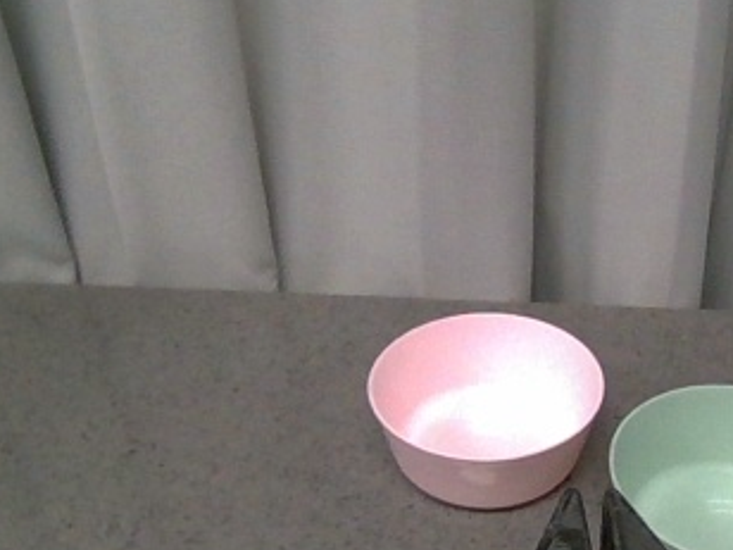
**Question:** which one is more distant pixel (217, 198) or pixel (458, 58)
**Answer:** The farther one is pixel (217, 198).

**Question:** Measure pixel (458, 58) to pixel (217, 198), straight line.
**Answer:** Just about 18.6cm.

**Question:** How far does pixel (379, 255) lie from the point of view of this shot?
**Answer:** It's roughly 63.5cm from the lens.

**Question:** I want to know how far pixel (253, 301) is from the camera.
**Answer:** Looks like 65.5cm.

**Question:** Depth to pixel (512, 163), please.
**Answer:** About 58.1cm.

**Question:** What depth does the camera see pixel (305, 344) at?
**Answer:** Depth: 60.5cm.

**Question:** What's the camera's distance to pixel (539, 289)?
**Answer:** The depth is 65.0cm.

